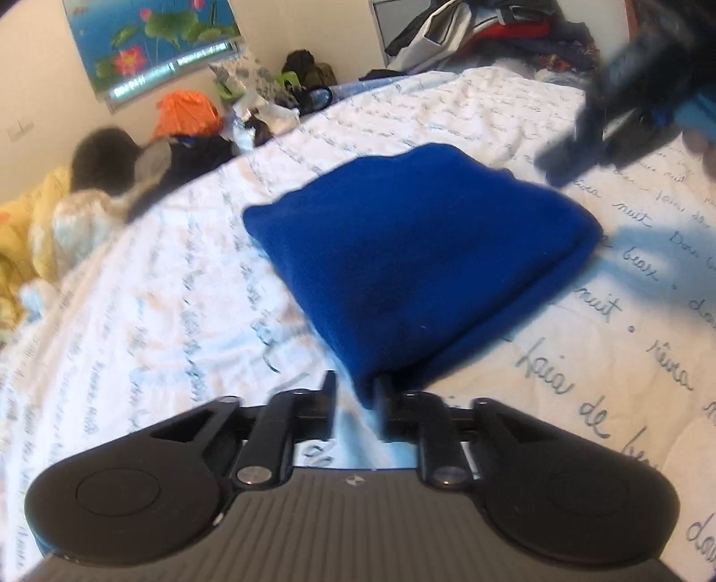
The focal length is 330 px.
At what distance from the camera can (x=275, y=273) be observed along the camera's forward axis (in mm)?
281

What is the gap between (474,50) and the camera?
1243 mm

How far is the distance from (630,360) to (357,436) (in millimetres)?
161

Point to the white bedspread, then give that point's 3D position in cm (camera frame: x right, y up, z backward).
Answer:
[178, 291], at (-17.9, 1.0, -31.1)

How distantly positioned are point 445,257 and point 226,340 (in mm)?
169

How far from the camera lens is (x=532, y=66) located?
119.4 centimetres

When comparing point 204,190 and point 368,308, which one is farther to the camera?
point 204,190

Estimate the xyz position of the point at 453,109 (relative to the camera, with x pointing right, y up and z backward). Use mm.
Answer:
(177, 338, -498)

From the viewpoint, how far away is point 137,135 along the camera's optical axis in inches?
61.36

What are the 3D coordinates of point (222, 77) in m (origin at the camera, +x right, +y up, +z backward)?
(-0.901, 1.550, -1.799)

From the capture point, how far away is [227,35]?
1.747 meters

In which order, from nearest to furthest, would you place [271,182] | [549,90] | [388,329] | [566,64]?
[388,329], [271,182], [549,90], [566,64]

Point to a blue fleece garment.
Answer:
[420,250]

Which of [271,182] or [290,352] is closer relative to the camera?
[290,352]

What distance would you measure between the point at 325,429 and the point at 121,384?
0.794 ft

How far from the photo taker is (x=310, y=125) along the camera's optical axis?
0.634 metres

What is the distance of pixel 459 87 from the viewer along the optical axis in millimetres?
603

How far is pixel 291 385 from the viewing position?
19.5 centimetres

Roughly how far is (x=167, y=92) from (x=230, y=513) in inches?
94.94
